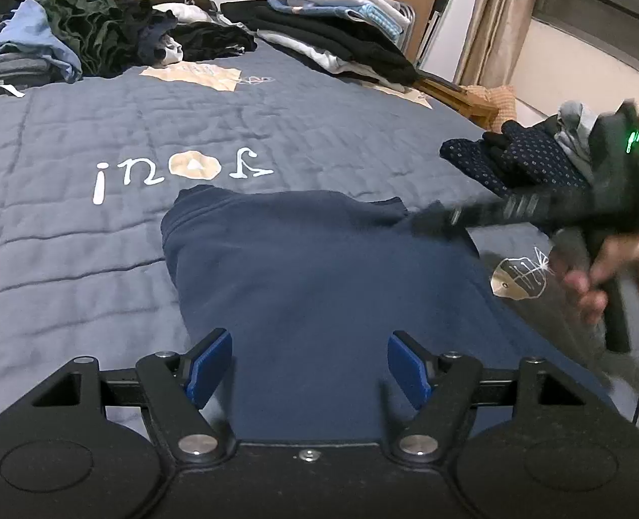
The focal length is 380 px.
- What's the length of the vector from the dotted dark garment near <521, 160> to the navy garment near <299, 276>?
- That's roughly 408 mm.
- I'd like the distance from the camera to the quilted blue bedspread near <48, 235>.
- About 232 mm from the camera.
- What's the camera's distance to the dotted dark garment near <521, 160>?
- 454 mm or so.
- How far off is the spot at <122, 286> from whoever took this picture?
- 223 mm or so.
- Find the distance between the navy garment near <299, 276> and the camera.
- Close to 206 mm.
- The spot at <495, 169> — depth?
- Depth: 518 mm.
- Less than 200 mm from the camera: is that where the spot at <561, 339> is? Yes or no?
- no
